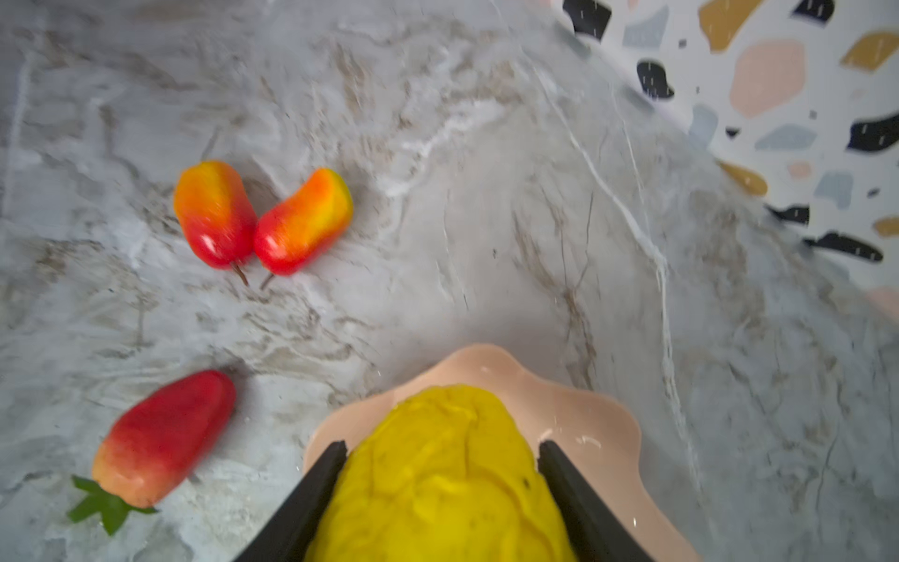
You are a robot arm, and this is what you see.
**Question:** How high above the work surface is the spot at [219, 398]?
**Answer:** 0.021 meters

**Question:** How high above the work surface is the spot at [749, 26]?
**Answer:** 0.074 meters

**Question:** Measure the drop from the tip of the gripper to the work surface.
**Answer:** 0.156 meters

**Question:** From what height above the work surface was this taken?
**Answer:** 0.258 meters

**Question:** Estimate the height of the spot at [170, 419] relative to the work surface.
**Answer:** 0.038 meters

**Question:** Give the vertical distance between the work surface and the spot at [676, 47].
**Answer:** 0.031 meters

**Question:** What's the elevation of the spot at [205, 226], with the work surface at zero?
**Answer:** 0.040 meters

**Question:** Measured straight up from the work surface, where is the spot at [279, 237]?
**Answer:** 0.041 meters

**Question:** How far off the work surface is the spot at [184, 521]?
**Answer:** 0.000 meters

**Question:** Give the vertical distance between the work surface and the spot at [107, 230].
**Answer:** 0.000 meters

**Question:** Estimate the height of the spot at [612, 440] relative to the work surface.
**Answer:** 0.057 meters

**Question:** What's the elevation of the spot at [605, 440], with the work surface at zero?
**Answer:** 0.054 meters

